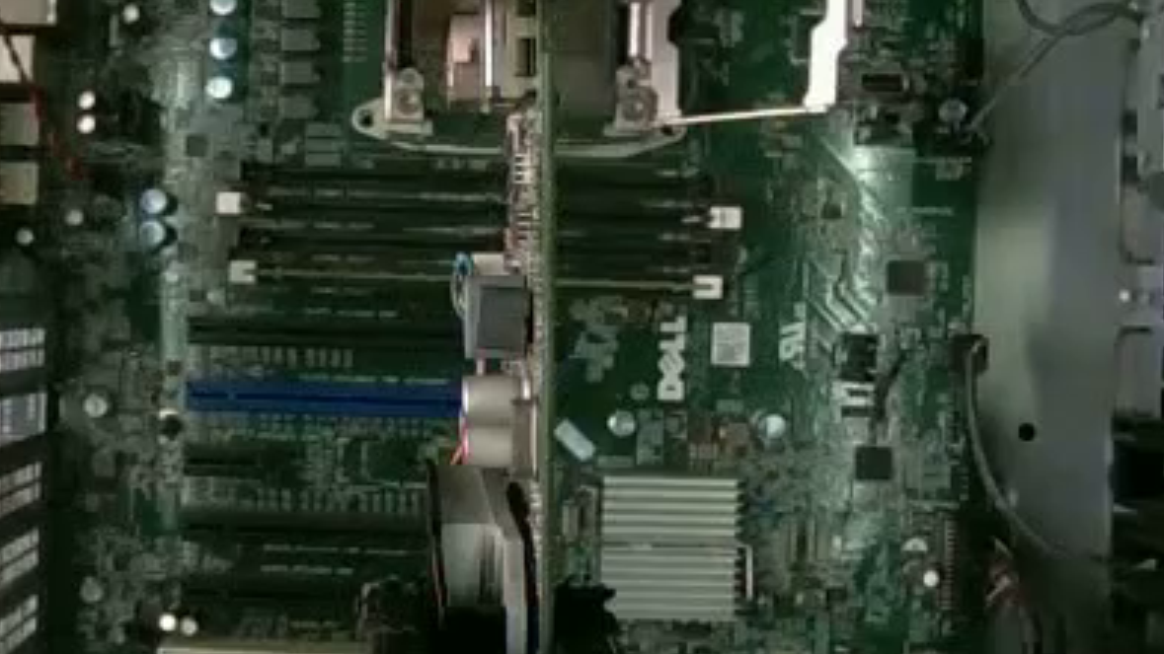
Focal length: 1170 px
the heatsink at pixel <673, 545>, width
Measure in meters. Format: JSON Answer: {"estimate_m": 0.040}
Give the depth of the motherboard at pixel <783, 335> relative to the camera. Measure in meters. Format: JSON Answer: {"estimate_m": 0.356}
